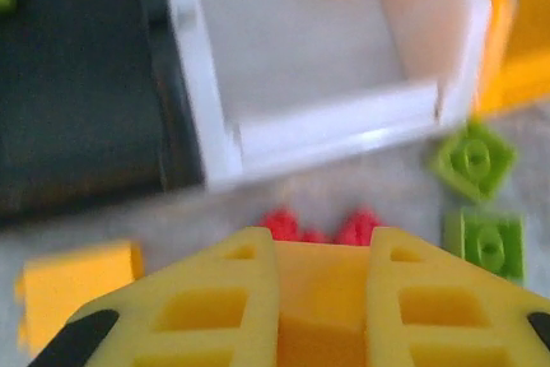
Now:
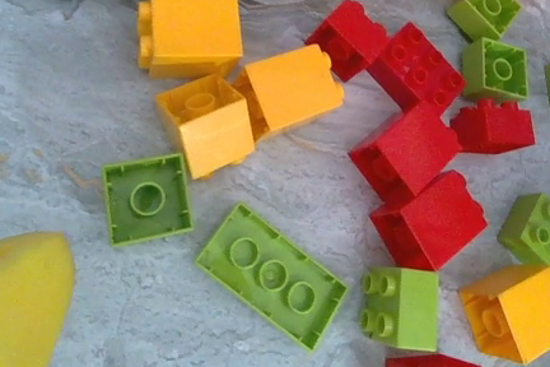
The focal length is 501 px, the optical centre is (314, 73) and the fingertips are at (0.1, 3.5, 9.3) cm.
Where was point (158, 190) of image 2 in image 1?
out of view
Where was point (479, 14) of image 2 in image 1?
[460, 177]
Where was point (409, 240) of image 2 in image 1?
out of view
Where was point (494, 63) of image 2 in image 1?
[478, 242]
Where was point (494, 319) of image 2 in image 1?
out of view
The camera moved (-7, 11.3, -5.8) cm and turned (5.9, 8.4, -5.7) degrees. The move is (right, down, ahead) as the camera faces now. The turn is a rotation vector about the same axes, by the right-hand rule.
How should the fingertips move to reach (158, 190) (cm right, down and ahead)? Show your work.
Match in image 1: out of view, so can't triangulate
Estimated depth ~ 20.2 cm
Right of the camera = (x - centre x) * depth / focal length = (158 - 314) * 20.2 / 501 = -6.3 cm
Down from the camera = (y - centre y) * depth / focal length = (190 - 73) * 20.2 / 501 = 4.7 cm
Offset = (right, down, depth) - fingertips = (-6.3, 4.7, 20.2) - (0.1, 3.5, 9.3) = (-6.4, 1.2, 10.9) cm
If I closed now, would that point be between the fingertips? no
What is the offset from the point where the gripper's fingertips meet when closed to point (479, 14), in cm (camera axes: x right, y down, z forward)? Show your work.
Match in image 1: (460, 177)
Lens distortion: small
Corrected for the turn = (460, 177) rotated by (-5.9, -8.4, 5.7) degrees = (373, 239)
Parallax in y = 239 - 14 = 225 px
Pixels from centre = 239 - 73 = 166 px
Depth = (focal length * move down - pixels from centre * move ahead) / parallax = (501 * 11.3 - 166 * (-5.8)) / 225 = (5661.3 - (-962.8)) / 225 = 6624.1 / 225 = 29.4 cm
Right of the camera = (x - centre x) * depth / focal length = (479 - 314) * 29.4 / 501 = 9.7 cm
Down from the camera = (y - centre y) * depth / focal length = (14 - 73) * 29.4 / 501 = -3.5 cm
Offset = (right, down, depth) - fingertips = (9.7, -3.5, 29.4) - (0.1, 3.5, 9.3) = (9.6, -7.0, 20.1) cm
If I closed now, would that point be between the fingertips? no
